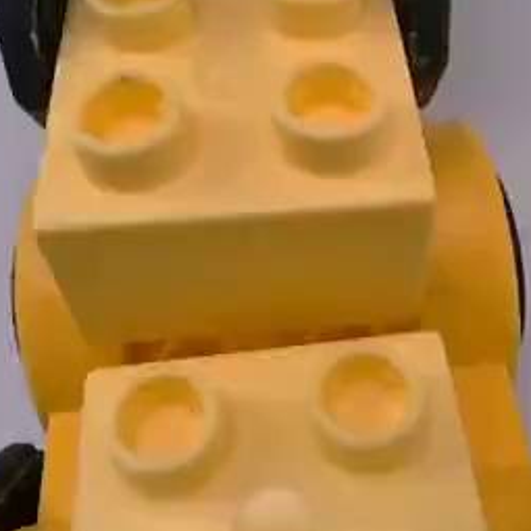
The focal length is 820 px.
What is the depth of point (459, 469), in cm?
6.6
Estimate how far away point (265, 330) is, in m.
0.079
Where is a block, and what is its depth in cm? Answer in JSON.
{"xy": [277, 521], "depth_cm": 6.3}
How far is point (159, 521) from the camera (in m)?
0.064
